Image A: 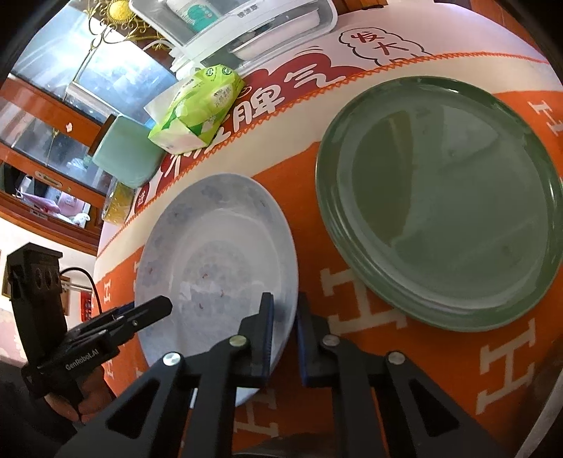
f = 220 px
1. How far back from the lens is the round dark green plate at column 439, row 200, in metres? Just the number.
0.098
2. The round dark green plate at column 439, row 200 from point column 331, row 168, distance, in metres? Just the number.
0.070
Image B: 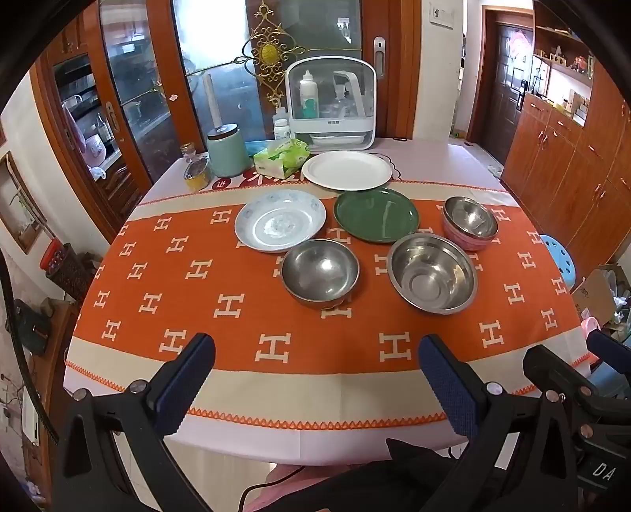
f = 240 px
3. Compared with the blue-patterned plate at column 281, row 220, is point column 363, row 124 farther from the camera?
yes
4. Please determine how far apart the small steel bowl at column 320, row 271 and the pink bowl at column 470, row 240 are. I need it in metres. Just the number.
0.272
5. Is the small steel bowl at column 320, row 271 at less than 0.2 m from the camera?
no
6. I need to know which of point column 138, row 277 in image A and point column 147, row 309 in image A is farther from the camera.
point column 138, row 277 in image A
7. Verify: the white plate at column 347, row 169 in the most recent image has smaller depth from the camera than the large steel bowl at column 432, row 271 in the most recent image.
no
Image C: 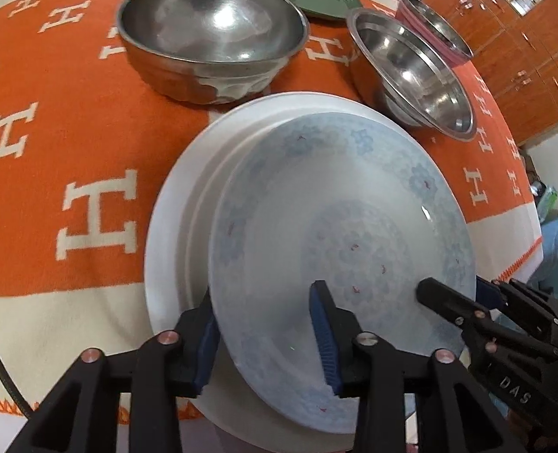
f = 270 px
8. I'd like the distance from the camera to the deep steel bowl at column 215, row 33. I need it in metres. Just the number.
0.134
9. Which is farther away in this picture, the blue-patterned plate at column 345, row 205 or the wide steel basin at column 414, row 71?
wide steel basin
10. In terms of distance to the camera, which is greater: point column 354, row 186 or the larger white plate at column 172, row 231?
point column 354, row 186
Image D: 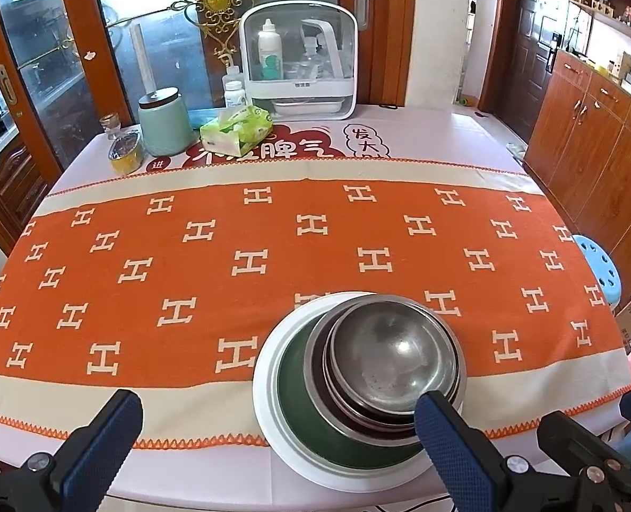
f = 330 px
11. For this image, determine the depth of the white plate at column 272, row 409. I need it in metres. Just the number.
0.295
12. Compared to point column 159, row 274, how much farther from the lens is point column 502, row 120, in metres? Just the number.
2.434
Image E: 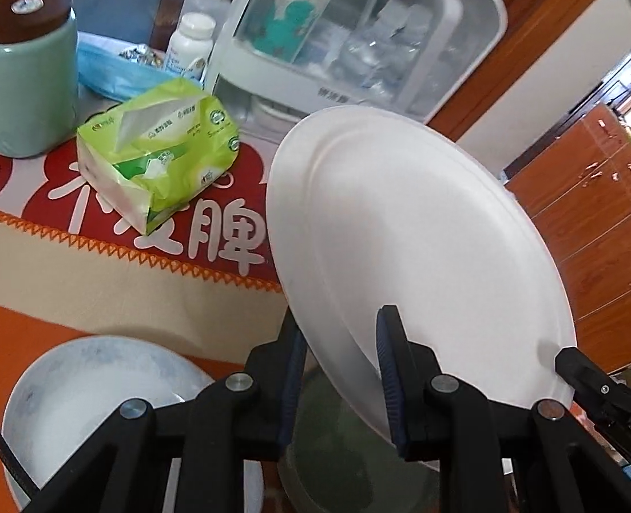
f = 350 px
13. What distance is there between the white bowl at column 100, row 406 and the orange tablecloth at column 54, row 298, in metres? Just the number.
0.090
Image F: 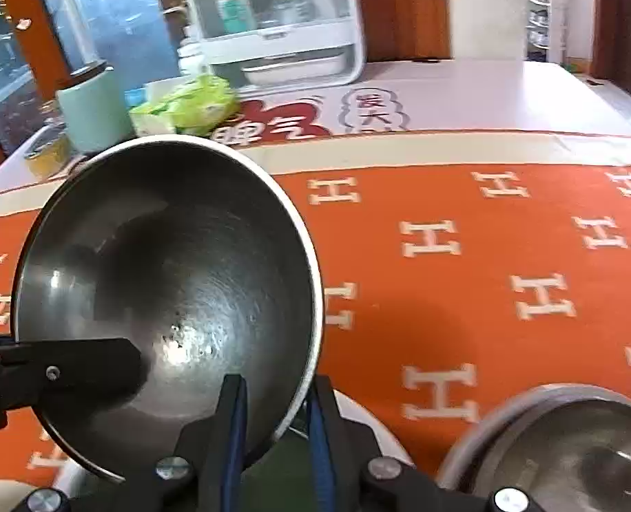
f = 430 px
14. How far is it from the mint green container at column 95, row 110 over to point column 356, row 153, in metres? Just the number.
0.406
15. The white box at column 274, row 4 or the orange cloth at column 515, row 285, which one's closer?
orange cloth
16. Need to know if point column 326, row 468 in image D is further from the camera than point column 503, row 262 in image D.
no
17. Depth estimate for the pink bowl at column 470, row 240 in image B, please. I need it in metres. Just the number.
0.364
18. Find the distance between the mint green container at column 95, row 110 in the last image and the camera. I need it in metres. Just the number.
0.558
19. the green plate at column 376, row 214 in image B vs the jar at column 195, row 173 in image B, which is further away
jar
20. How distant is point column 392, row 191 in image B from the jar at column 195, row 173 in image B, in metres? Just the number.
0.521
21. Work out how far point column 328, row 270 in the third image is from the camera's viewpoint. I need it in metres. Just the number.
0.142
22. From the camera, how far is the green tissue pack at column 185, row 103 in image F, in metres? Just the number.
0.540
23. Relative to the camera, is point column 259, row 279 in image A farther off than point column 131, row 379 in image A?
no
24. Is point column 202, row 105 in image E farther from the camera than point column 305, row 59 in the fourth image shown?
no
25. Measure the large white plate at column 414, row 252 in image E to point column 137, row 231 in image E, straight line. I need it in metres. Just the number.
0.228
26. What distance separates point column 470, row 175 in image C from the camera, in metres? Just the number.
0.241
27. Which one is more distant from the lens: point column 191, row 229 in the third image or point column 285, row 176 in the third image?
point column 285, row 176 in the third image
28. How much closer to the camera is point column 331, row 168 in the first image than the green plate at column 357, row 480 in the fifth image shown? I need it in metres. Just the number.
0.128
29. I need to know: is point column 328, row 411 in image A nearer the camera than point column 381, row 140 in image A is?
yes
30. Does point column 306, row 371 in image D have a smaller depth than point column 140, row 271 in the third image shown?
no
